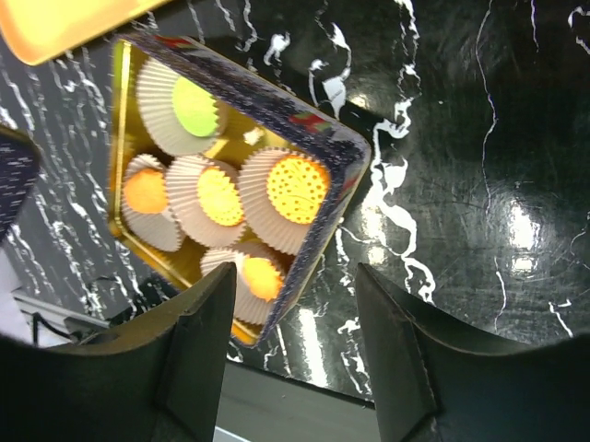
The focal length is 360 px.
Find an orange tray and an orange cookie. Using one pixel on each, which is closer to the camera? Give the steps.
Orange tray: at (40, 29), depth ≈ 33.4 cm
Orange cookie: at (144, 191), depth ≈ 30.2 cm
Depths: 30.2 < 33.4
Closer: orange cookie
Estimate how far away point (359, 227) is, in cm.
24.8
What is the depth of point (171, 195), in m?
0.282
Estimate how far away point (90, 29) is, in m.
0.299
